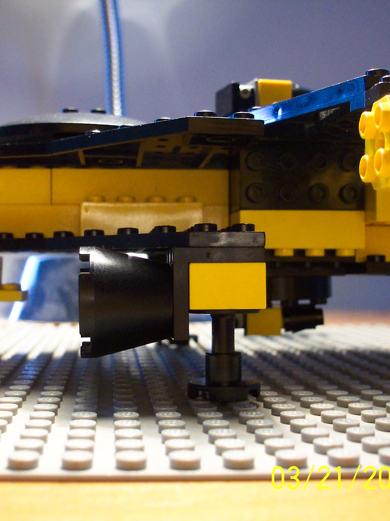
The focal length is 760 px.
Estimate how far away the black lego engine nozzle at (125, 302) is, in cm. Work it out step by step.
Edge pixels: (96, 247), (96, 357)
True span: about 2.4 cm
Span in pixels = 357 - 247 = 110 px
Depth = focal length * true span / span in pixels = 760 * 2.4 / 110 = 16.6 cm
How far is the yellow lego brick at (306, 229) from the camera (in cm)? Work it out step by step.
Edge pixels: (231, 223), (364, 224)
True span: about 3.5 cm
Span in pixels = sqrt((364 - 231)^2 + (224 - 223)^2) = 133 px
Depth = focal length * true span / span in pixels = 760 * 3.5 / 133 = 20.0 cm
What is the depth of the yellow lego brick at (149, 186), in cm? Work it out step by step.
Edge pixels: (51, 186), (229, 187)
True span: about 4.9 cm
Span in pixels = sqrt((229 - 51)^2 + (187 - 186)^2) = 178 px
Depth = focal length * true span / span in pixels = 760 * 4.9 / 178 = 20.9 cm
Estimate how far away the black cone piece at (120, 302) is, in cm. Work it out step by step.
Edge pixels: (94, 246), (94, 357)
True span: about 2.4 cm
Span in pixels = 357 - 246 = 111 px
Depth = focal length * true span / span in pixels = 760 * 2.4 / 111 = 16.4 cm
